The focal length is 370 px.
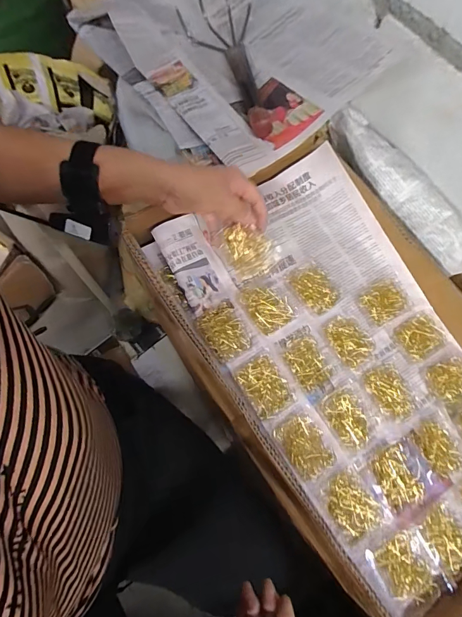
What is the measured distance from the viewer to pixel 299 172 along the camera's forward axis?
21.41 inches

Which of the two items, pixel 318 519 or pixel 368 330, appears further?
pixel 368 330

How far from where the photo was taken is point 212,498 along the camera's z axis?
52.2 cm

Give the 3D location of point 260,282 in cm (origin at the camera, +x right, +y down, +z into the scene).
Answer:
(4.1, -3.6, 50.5)

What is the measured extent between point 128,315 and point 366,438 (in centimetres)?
83.6

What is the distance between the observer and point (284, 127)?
1.637 feet

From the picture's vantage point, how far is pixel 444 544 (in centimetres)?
41.0

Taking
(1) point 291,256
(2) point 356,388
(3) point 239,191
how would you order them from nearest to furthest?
(3) point 239,191 → (2) point 356,388 → (1) point 291,256

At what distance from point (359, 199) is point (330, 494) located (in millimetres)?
387

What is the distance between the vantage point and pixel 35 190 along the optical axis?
36.6 centimetres

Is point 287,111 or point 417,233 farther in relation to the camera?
point 417,233

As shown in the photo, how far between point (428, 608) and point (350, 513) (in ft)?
0.380

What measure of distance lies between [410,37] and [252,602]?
26.53 inches

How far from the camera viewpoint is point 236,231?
0.430m

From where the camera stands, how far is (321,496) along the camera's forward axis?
417 millimetres

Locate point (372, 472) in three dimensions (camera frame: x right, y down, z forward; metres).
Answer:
(0.171, 0.198, 0.441)

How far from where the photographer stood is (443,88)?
1.607ft

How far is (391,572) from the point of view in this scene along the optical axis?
39.8cm

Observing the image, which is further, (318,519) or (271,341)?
(271,341)

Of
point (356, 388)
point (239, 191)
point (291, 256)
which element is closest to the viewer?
point (239, 191)

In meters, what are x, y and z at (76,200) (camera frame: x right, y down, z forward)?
(-0.160, -0.111, 0.377)

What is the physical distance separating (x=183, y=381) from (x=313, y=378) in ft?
2.338

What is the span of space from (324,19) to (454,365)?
531 millimetres
